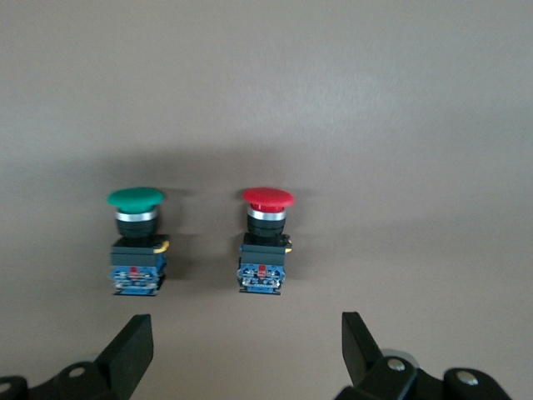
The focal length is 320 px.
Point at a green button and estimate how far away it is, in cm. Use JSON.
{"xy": [136, 200], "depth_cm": 23.4}
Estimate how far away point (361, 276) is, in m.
0.28
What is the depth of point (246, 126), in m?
0.25
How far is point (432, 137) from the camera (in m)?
0.26
